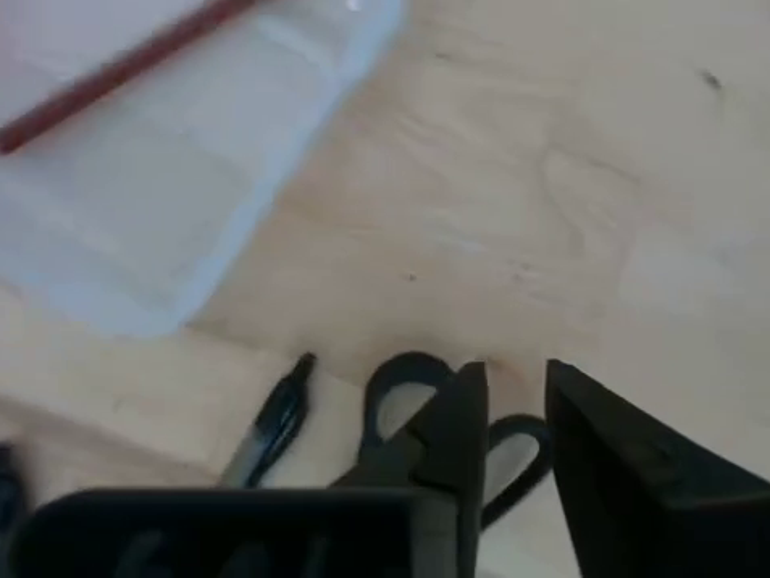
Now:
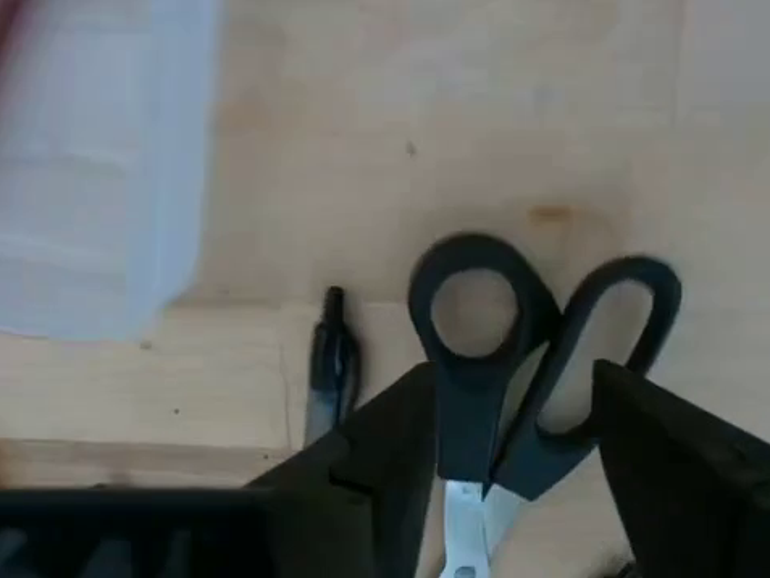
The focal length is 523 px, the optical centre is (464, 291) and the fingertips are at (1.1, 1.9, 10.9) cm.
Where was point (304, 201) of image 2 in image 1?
[315, 281]
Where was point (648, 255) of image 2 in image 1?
[543, 420]
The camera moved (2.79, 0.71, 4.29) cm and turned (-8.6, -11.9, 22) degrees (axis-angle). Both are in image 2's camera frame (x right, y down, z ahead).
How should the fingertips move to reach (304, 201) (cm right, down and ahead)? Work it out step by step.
In image 1: (315, 281)
Lens distortion: small
With the camera's turn undone = (315, 281) rotated by (8.6, 11.9, -22) degrees = (417, 240)
Shift in x = 417 - 304 = 113 px
Pixels from centre = 417 - 464 = -47 px
Depth = (focal length · move right - pixels from centre · move ahead) / shift = (523 · 2.79 - (-47) · 4.29) / 113 = (1459.17 - (-201.63)) / 113 = 1660.8 / 113 = 14.7 cm
Right of the camera = (x - centre x) · depth / focal length = (304 - 464) · 14.7 / 523 = -4.5 cm
Down from the camera = (y - centre y) · depth / focal length = (201 - 291) · 14.7 / 523 = -2.5 cm
From the fingertips = (right, down, depth) - fingertips = (-4.5, -2.5, 14.7) - (1.1, 1.9, 10.9) = (-5.6, -4.4, 3.8) cm
Would closing now pinch that exact spot? no
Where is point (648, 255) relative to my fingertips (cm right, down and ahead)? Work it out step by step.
In image 1: (543, 420)
Lens distortion: small
With the camera's turn undone = (543, 420) rotated by (8.6, 11.9, -22) degrees = (684, 285)
Shift in x = 684 - 648 = 36 px
Pixels from centre = 684 - 464 = 220 px
Depth = (focal length · move right - pixels from centre · move ahead) / shift = (523 · 2.79 - 220 · 4.29) / 36 = (1459.17 - 943.8) / 36 = 515.37 / 36 = 14.3 cm
Right of the camera = (x - centre x) · depth / focal length = (648 - 464) · 14.3 / 523 = 5.0 cm
Down from the camera = (y - centre y) · depth / focal length = (255 - 291) · 14.3 / 523 = -1.0 cm
From the fingertips = (right, down, depth) - fingertips = (5.0, -1.0, 14.3) - (1.1, 1.9, 10.9) = (3.9, -2.9, 3.4) cm
Would closing now pinch that exact spot? no
